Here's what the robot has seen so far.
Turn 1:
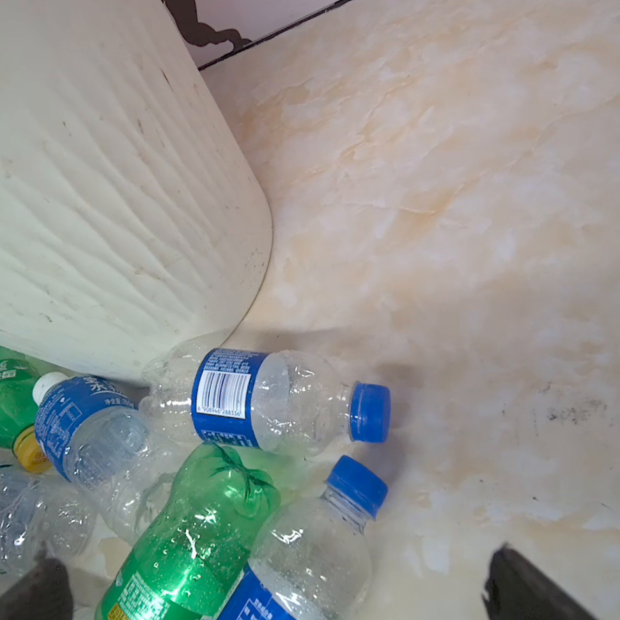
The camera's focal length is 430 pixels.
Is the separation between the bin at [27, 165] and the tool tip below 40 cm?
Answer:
Yes.
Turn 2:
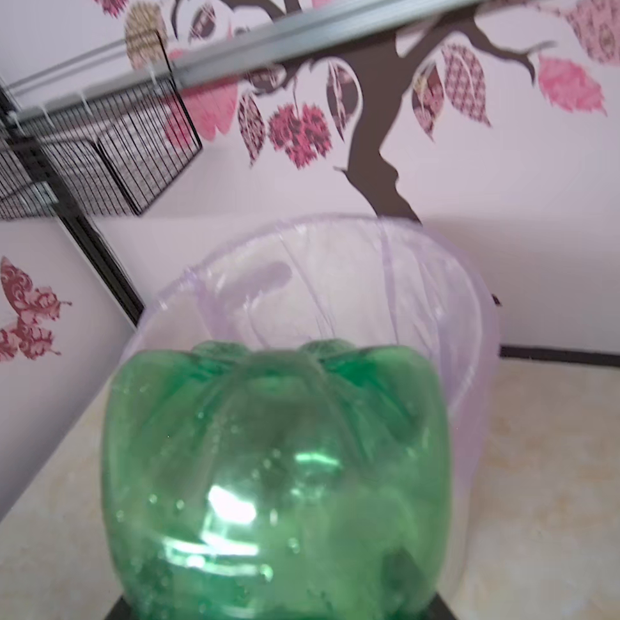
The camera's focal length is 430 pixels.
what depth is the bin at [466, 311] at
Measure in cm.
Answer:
27.6 cm.
